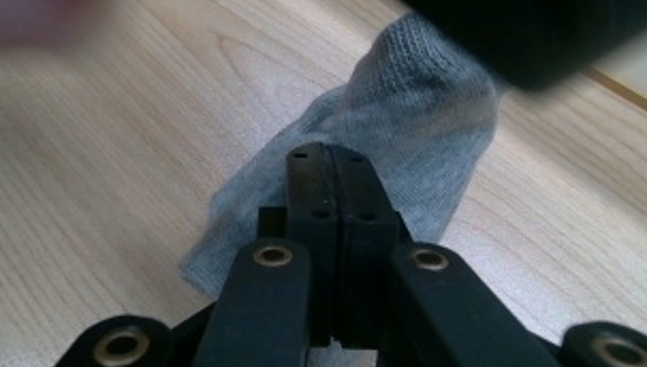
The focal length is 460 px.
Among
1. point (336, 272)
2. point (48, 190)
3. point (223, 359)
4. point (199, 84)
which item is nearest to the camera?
point (223, 359)

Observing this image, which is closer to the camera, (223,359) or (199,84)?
(223,359)

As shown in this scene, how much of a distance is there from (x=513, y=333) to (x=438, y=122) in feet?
0.17

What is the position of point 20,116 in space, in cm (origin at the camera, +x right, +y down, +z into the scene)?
(-9.5, -2.1, 13.6)

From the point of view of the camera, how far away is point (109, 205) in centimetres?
12.5

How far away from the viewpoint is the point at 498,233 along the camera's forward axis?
13.4 cm

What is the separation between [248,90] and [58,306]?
84mm

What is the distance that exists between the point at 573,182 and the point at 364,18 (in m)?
0.09

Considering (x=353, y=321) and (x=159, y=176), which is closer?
(x=353, y=321)

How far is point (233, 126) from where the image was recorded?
0.14m

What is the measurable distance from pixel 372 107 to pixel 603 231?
8.5cm

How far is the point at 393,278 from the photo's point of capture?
0.225 ft

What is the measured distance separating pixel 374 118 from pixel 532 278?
6.7 centimetres

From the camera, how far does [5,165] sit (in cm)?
12.7

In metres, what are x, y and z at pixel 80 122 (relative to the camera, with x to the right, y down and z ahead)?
(-0.076, -0.019, 0.137)

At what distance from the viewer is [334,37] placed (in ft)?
0.55

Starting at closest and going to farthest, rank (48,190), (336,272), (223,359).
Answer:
(223,359) → (336,272) → (48,190)

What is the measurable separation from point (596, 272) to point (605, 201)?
0.078 feet

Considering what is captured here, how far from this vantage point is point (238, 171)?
0.402 ft

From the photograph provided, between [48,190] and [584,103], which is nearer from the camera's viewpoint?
[48,190]

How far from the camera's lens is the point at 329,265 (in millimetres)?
76

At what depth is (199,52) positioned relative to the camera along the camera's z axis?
0.16m

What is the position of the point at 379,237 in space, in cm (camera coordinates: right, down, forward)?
(0.8, 0.8, 7.3)
